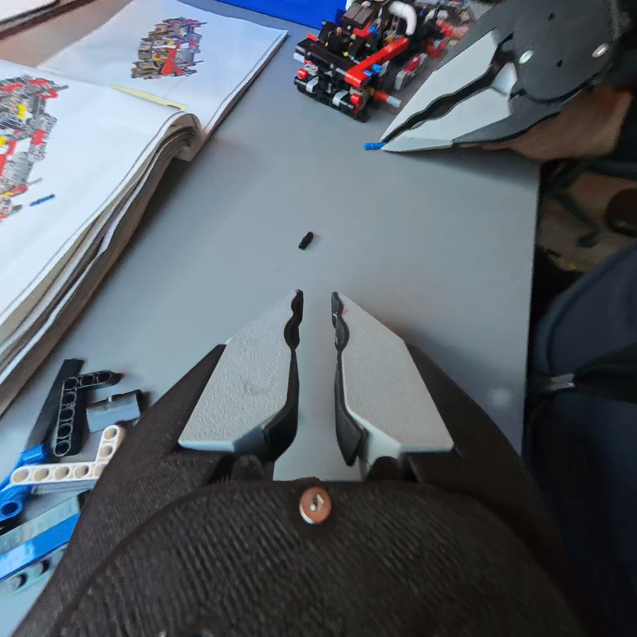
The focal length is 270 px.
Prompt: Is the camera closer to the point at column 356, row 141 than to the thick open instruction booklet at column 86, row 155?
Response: no

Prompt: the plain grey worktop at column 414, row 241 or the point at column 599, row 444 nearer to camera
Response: It looks like the point at column 599, row 444 is nearer.

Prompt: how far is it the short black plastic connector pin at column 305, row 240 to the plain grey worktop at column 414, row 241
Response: 9.0 cm or so.

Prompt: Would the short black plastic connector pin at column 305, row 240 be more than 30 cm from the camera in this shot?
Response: no

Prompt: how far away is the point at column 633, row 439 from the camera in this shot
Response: It's about 13.9 cm away.

